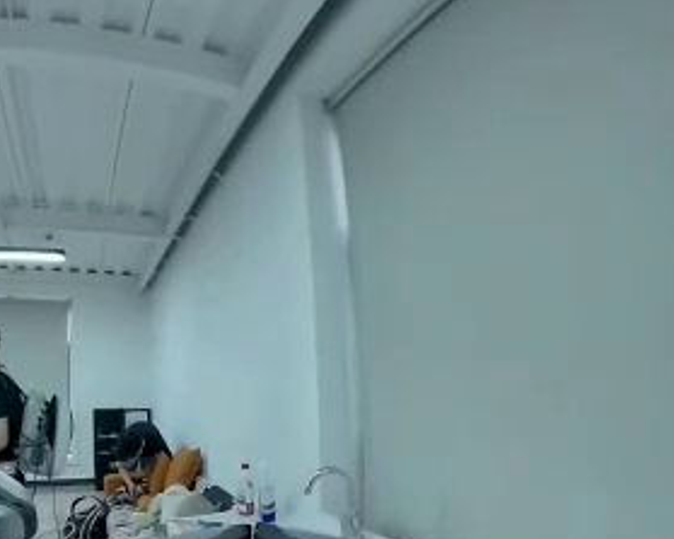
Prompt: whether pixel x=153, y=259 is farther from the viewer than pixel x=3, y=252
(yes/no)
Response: Yes

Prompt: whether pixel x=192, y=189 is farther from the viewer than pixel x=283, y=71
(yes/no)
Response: Yes

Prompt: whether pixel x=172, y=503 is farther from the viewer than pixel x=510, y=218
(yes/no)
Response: Yes

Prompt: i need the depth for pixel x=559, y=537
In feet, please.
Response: 2.3 feet

